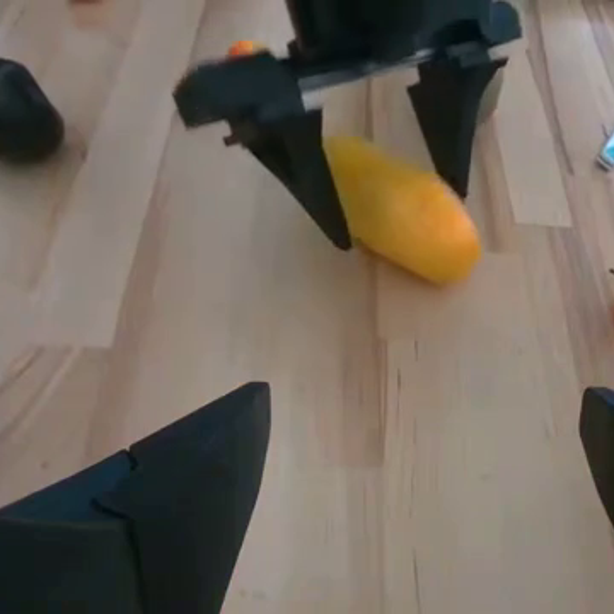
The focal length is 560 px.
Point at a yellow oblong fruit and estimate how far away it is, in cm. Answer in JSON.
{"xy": [410, 220], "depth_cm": 29.0}
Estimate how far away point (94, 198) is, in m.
0.333
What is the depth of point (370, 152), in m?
0.305
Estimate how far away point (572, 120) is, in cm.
43.6
